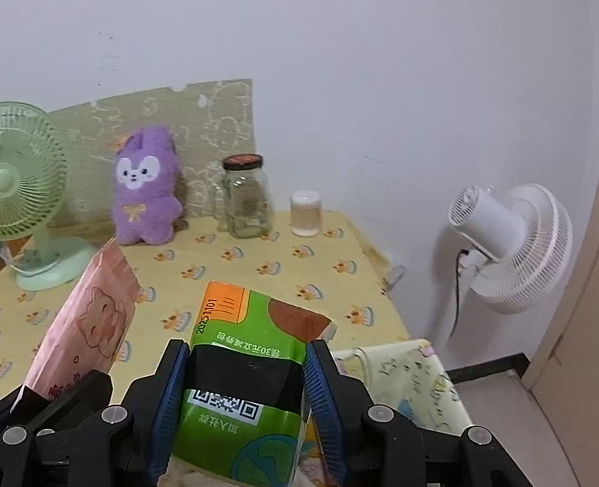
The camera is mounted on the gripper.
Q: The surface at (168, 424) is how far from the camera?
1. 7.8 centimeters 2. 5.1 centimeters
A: 1.
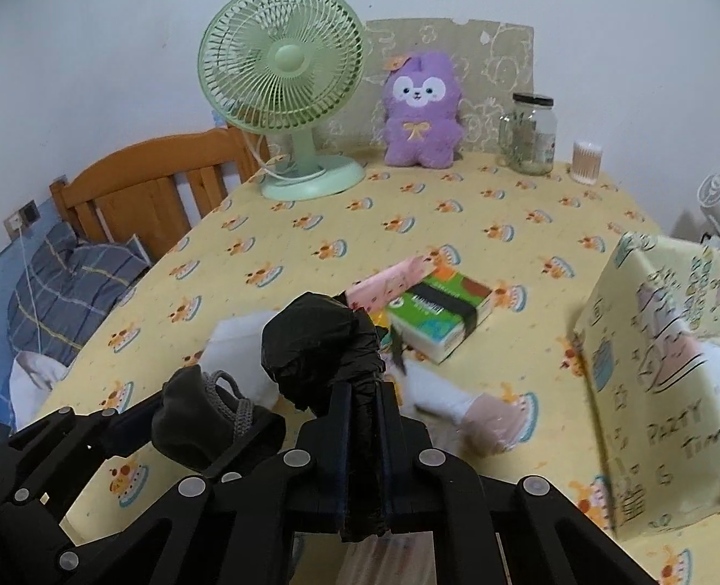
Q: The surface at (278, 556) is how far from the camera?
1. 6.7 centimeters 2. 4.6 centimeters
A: 2.
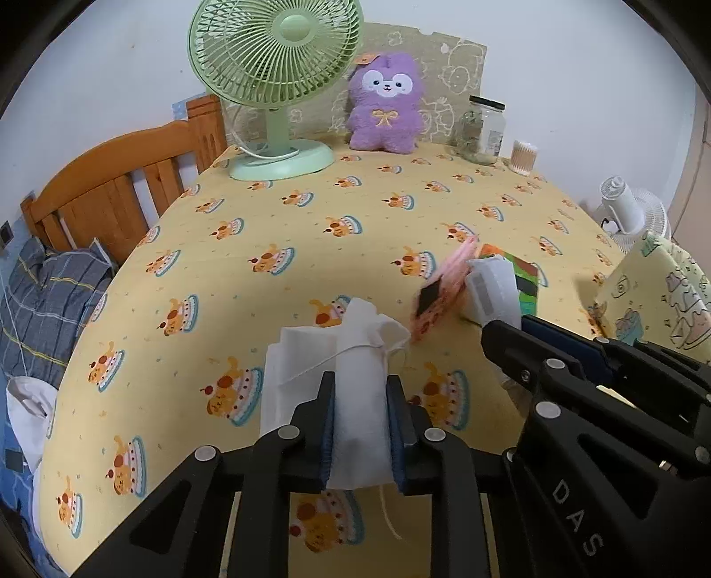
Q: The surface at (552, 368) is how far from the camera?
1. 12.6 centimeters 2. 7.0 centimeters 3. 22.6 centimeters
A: 2.
